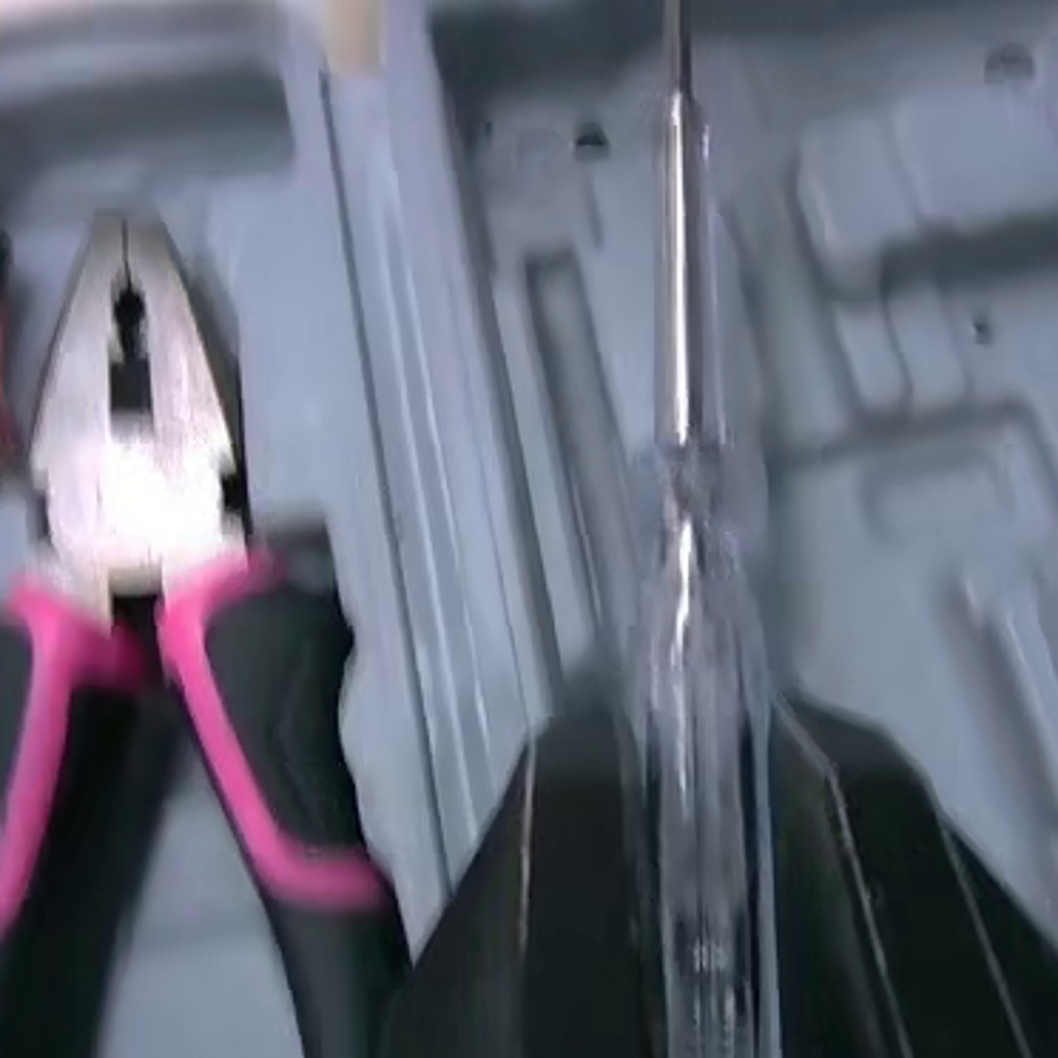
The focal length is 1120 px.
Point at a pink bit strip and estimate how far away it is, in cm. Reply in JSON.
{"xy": [81, 655], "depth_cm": 13.2}
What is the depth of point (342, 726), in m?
0.135
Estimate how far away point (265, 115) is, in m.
0.164
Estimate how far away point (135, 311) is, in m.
0.154
